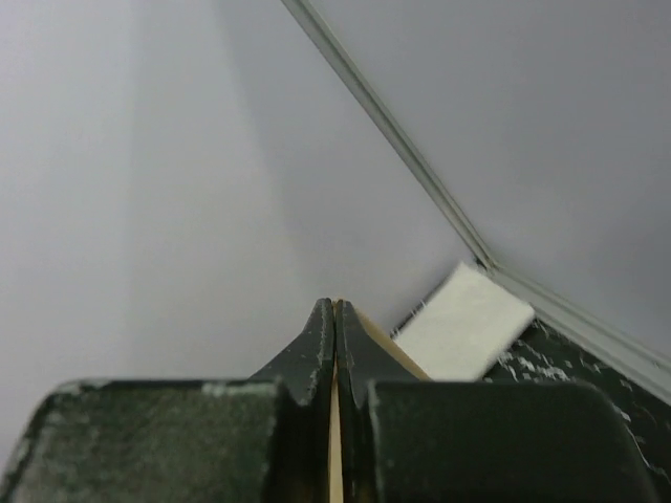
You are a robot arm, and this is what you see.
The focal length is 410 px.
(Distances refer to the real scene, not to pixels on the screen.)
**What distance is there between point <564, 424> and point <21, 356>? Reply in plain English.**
Point <21, 356> lies at a distance from point <564, 424> of about 905 millimeters.

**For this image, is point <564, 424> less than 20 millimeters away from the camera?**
Nope.

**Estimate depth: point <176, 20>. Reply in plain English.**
Along the camera's viewing axis, point <176, 20> is 611 millimeters out.

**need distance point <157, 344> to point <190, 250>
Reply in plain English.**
Measured in 3D, the distance from point <157, 344> to point <190, 250> is 202 millimeters.

